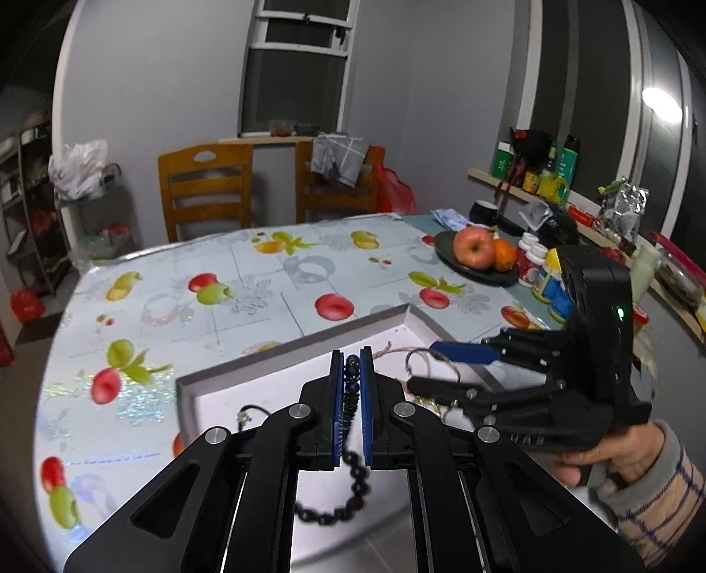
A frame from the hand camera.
the spot at pixel (520, 245) to the spot at pixel (260, 463) depth separation ... 48.5 cm.
further back: the spot at pixel (540, 463) or the spot at pixel (232, 130) ... The spot at pixel (232, 130).
the spot at pixel (223, 406) depth from viewpoint ... 23.4 cm.
